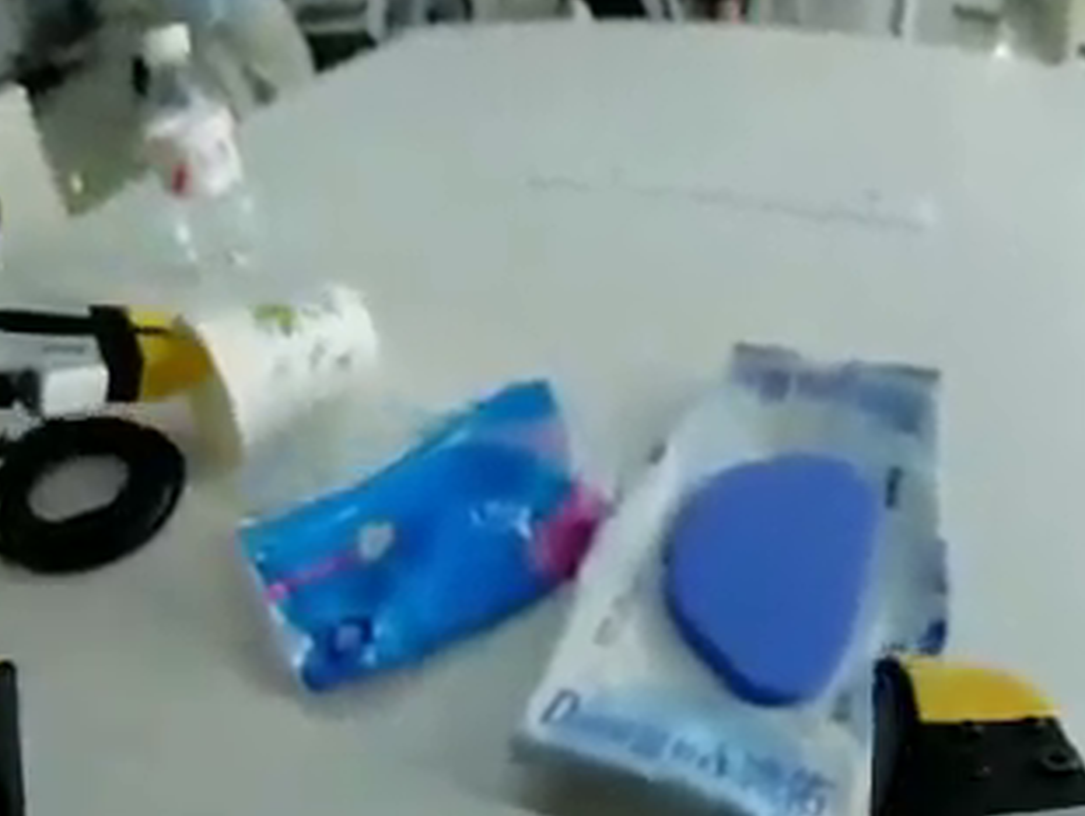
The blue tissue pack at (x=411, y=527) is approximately 2.7 inches in width.
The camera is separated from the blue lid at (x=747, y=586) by 8.7 inches.
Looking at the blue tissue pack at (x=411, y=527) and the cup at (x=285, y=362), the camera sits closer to the blue tissue pack.
